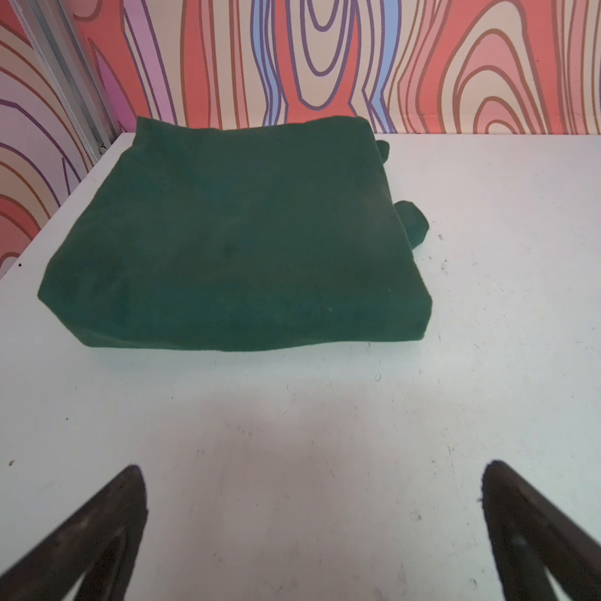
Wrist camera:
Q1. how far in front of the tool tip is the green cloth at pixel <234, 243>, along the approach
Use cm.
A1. 14.8 cm

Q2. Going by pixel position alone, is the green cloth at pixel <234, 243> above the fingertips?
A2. yes

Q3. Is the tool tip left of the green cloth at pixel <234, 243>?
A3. no

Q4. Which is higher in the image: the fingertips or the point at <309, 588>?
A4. the fingertips

